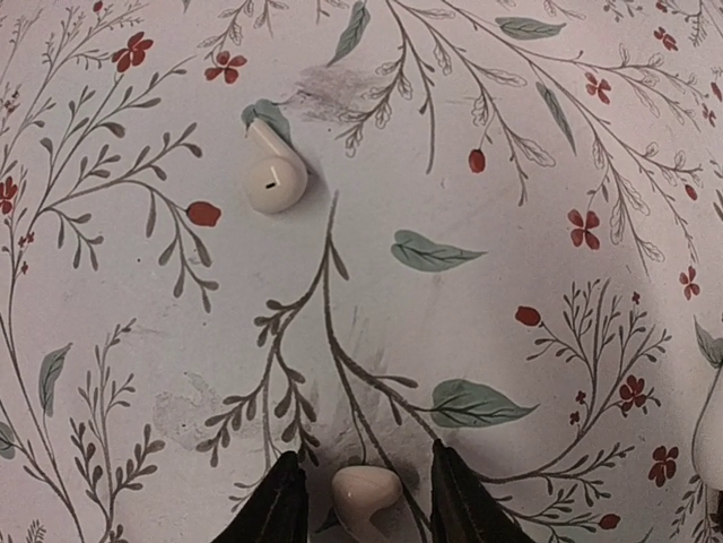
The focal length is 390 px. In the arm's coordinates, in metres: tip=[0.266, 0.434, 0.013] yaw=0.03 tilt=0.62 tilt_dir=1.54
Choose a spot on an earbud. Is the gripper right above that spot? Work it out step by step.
Earbud: pixel (363, 489)
Where the gripper would land: (367, 466)
Error right in the image ≈ -0.001 m
Error up in the image ≈ -0.004 m
Image right, in the arm's axes = (cos(yaw), sin(yaw)) = (cos(0.03), sin(0.03)) = (1.000, 0.030)
Image up, in the arm's axes = (-sin(yaw), cos(yaw)) = (-0.030, 1.000)
Move = error right · image right + error up · image up = -0.001 · (1.000, 0.030) + (-0.004) · (-0.030, 1.000) = (-0.001, -0.004) m
Target = tip + move = (0.266, 0.434) + (-0.001, -0.004) = (0.265, 0.430) m
Distance to move = √((-0.001)² + (-0.004)²) = 0.004 m
Lined up (within 0.02 m)? 0.004 < 0.02, so yes
